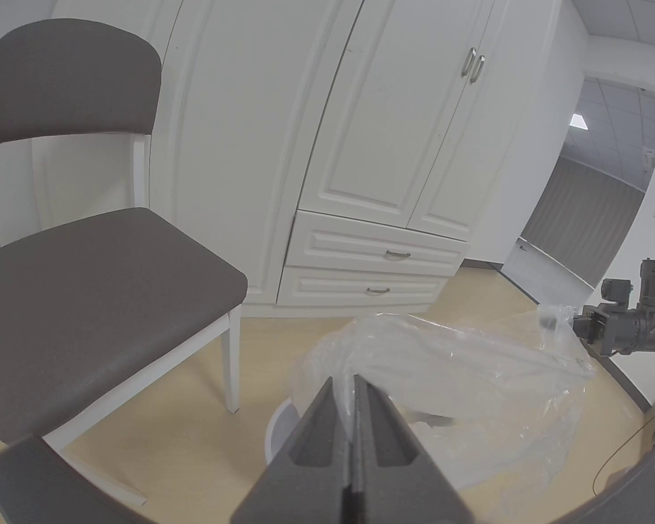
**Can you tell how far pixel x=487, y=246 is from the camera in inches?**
75.2 inches

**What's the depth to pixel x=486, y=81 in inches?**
21.3 inches

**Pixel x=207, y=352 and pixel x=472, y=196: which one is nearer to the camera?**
pixel x=207, y=352

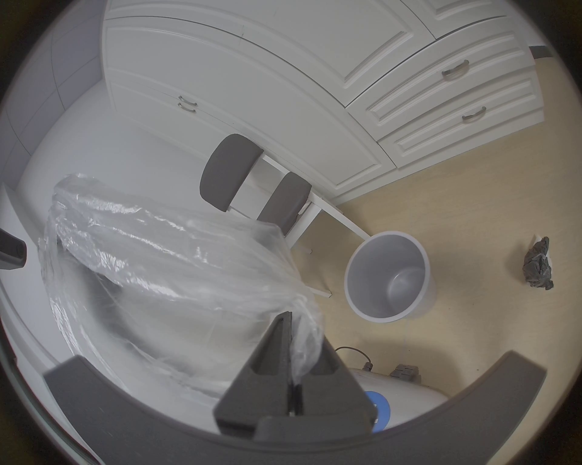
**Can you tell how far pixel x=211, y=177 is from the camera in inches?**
27.9 inches

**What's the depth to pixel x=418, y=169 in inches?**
22.5 inches

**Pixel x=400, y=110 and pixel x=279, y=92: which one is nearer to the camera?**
pixel x=400, y=110

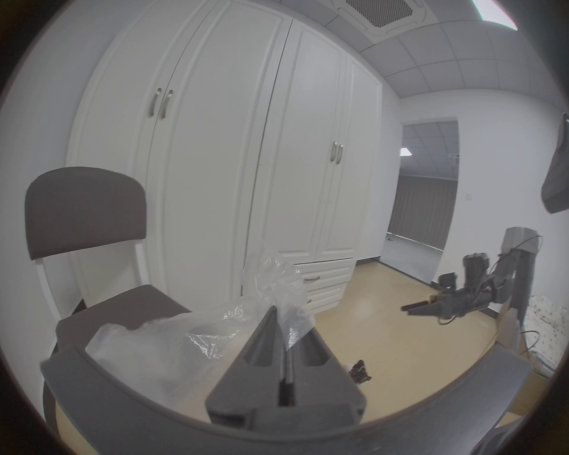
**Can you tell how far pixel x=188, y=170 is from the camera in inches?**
18.2 inches

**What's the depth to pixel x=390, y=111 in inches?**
66.7 inches

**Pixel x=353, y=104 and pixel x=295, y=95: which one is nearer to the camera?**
pixel x=295, y=95

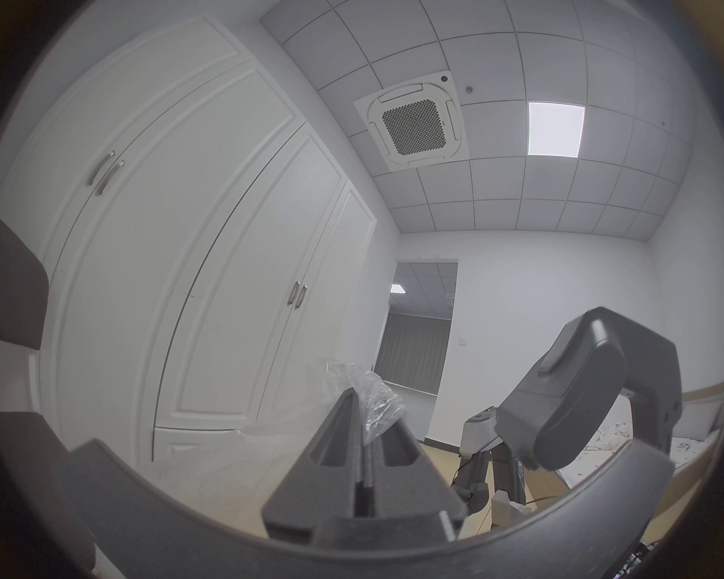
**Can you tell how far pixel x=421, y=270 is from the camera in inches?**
157.8 inches

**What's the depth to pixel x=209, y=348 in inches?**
20.3 inches

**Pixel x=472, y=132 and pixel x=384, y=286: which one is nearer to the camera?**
pixel x=472, y=132

